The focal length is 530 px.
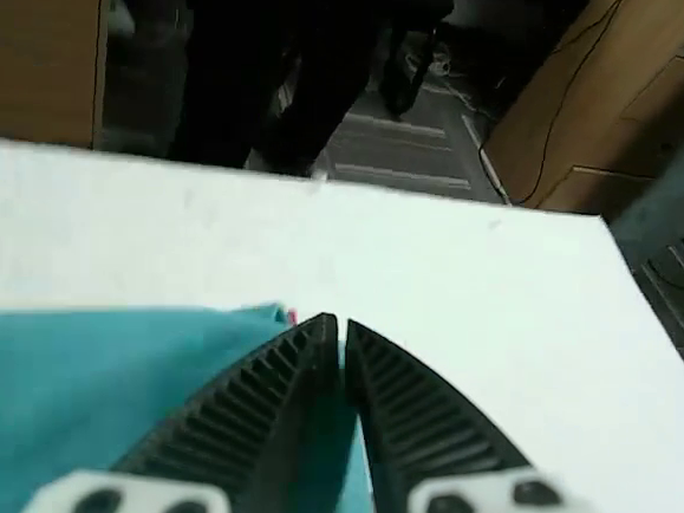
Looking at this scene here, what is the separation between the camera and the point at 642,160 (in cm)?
158.2

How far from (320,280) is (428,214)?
0.320 ft

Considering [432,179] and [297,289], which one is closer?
[297,289]

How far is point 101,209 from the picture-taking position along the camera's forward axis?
249mm

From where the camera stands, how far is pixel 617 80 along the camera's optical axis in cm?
140.9

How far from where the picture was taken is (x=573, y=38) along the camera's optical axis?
1.542 meters

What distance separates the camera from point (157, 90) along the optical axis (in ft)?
4.922

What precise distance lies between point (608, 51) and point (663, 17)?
0.160m

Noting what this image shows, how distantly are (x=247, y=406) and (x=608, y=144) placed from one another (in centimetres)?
163.2

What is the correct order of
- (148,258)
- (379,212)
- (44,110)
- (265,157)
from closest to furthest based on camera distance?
(148,258)
(379,212)
(44,110)
(265,157)

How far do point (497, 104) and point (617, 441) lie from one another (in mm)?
1960

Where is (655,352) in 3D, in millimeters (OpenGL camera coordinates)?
(199, -61, -332)

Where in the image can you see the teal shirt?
[83,372]

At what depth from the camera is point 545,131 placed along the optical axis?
1616 millimetres

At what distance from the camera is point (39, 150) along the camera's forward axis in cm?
25.5

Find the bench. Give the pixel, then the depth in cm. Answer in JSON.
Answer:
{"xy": [473, 278], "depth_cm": 31.3}

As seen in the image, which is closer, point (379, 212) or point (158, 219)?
point (158, 219)

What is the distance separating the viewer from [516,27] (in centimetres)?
213.9

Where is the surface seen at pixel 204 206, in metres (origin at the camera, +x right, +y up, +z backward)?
(-0.069, 0.025, -0.272)
